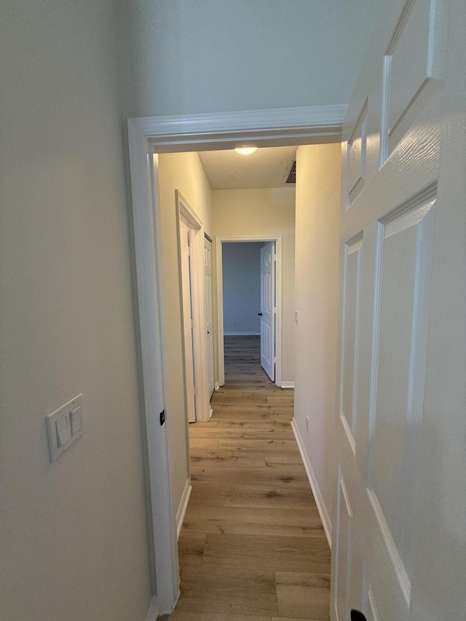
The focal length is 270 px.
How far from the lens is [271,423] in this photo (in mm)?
2932

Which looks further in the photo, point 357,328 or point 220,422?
point 220,422

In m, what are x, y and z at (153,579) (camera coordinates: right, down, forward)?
(-0.37, 1.25, 1.27)

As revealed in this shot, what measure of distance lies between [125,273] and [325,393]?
53.1 inches

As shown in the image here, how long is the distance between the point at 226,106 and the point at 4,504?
1.28 m

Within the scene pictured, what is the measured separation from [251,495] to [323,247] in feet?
5.85

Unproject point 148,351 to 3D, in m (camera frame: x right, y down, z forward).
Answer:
(-0.35, 0.17, 1.13)

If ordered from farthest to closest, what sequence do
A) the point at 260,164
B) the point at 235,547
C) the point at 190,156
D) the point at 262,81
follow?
1. the point at 260,164
2. the point at 190,156
3. the point at 235,547
4. the point at 262,81

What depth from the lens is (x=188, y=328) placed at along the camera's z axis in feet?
9.11

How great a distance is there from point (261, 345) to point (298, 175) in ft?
9.96

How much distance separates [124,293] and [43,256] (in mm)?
417

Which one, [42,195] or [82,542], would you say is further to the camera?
[82,542]

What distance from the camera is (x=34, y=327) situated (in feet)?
1.99

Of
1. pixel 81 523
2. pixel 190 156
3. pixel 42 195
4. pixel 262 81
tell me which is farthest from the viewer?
pixel 190 156

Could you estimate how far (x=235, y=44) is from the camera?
3.16ft

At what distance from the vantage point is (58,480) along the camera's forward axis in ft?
2.22

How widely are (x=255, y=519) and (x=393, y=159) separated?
206 cm

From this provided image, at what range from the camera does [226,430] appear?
2.81m

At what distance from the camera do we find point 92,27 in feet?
2.75

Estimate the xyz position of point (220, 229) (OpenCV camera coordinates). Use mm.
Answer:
(-172, -1093, 3691)

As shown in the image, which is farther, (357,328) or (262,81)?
(262,81)

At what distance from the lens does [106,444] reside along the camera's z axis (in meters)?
0.90

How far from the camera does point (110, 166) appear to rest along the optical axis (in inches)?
37.6
